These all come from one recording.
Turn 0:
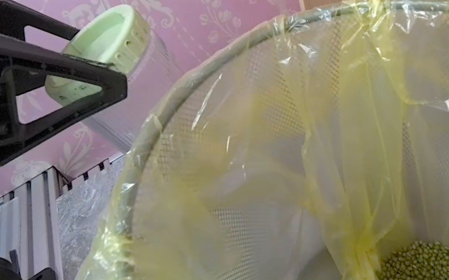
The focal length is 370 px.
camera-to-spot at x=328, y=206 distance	32.0 cm
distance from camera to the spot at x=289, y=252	31.7 cm
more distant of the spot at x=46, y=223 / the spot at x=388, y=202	the spot at x=46, y=223
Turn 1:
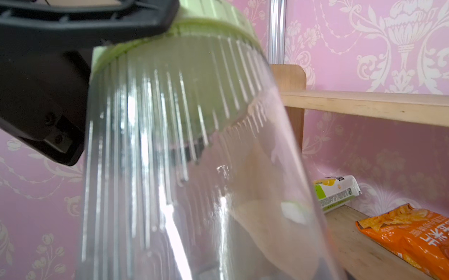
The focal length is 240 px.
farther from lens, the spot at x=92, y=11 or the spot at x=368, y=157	the spot at x=368, y=157
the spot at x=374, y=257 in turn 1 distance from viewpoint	36.2 cm
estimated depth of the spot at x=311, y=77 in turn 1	63.9 cm
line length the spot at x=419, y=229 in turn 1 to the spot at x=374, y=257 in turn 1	6.8 cm
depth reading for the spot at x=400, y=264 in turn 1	35.0 cm
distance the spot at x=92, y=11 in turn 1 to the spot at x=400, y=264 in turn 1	44.3 cm
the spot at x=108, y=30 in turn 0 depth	27.6 cm
